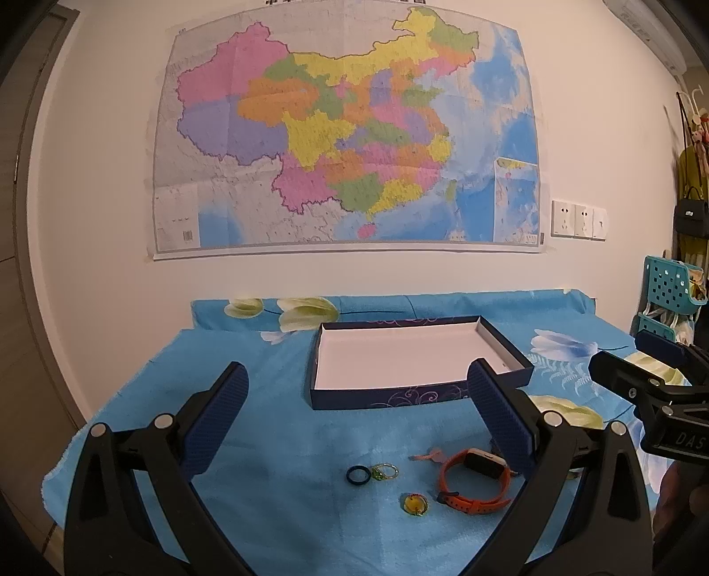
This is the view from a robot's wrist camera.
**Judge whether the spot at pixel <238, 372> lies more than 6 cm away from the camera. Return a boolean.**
true

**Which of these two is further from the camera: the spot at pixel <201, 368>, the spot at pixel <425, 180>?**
the spot at pixel <425, 180>

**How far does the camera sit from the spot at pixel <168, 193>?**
~48.1 cm

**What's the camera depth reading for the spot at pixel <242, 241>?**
~52.0 cm

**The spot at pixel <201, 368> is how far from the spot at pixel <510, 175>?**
~70.0 cm

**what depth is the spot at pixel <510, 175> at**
~49.7 cm

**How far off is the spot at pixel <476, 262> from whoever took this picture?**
~54.8 cm

